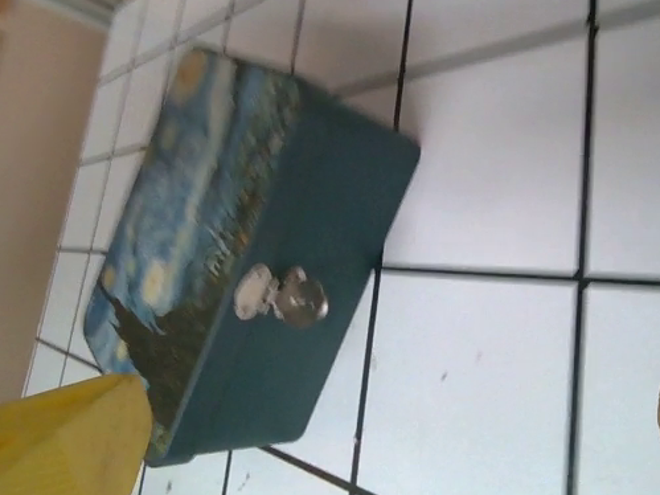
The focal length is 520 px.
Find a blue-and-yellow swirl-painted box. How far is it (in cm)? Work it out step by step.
Pixel: (261, 172)
Opposite edges: (155, 464), (309, 84)
Size in pixels = √((309 − 155)² + (464 − 84)²) = 410 px
Real size ≈ 16.4 cm
Distance from the camera = focal length × real size / size in pixels = 520 × 16.4 / 410 = 20.8 cm
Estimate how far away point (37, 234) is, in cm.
62.4
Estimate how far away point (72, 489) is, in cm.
7.4
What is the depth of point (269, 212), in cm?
20.5
